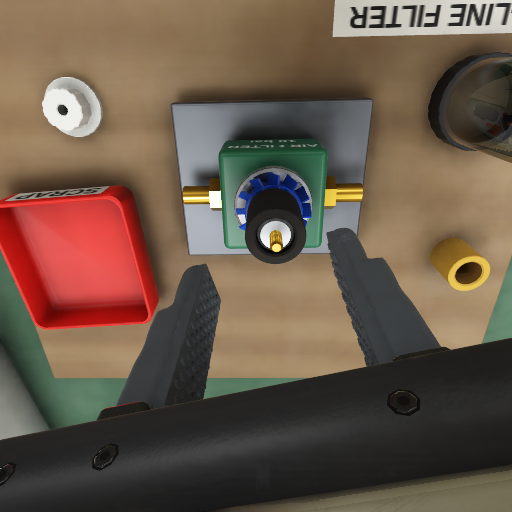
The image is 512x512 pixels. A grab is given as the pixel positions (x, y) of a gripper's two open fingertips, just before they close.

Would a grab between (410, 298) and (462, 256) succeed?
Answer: No

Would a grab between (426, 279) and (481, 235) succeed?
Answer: Yes

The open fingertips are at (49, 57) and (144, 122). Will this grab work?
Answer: No

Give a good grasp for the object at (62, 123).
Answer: [[37, 110], [107, 105]]

